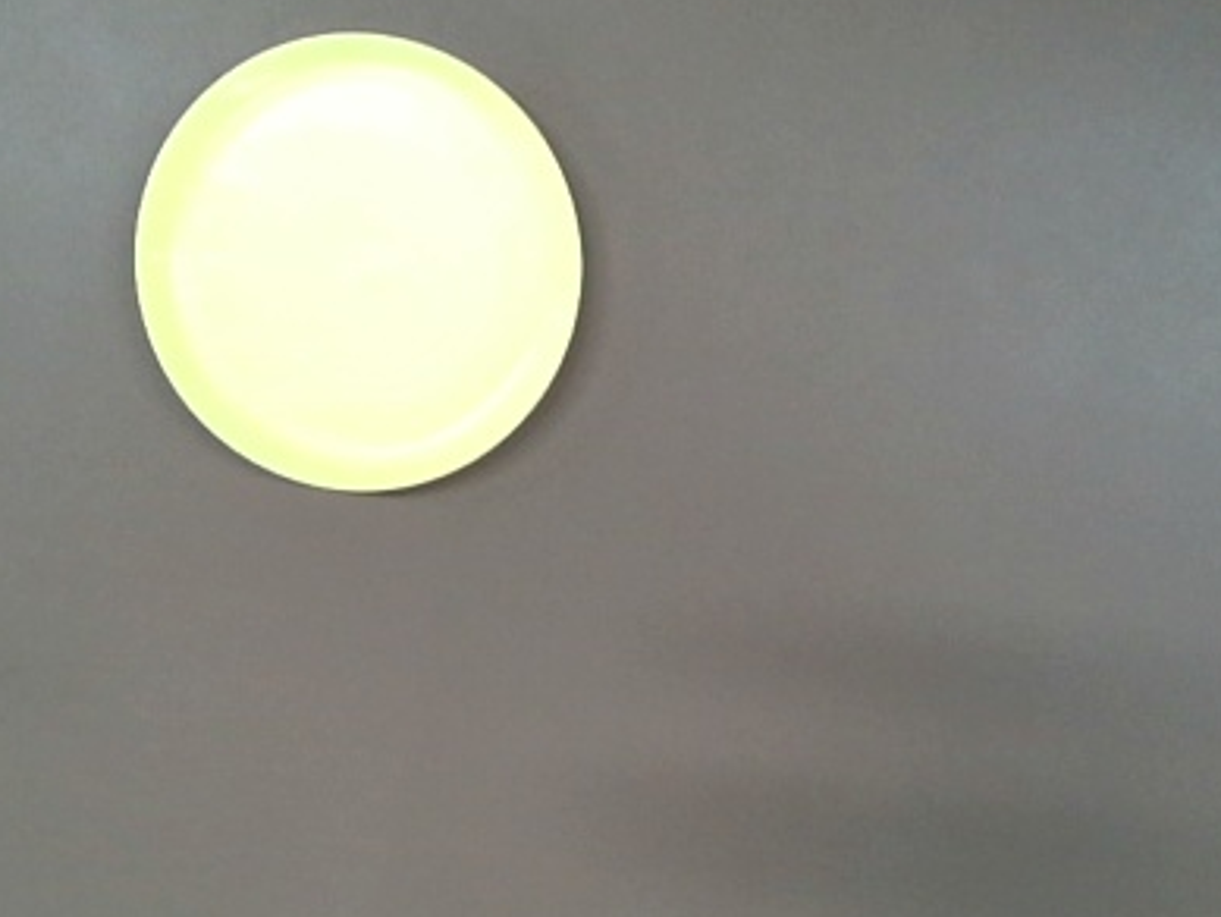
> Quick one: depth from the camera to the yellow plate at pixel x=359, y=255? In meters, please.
0.514m
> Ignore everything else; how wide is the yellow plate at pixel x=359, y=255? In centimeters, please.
18.7cm
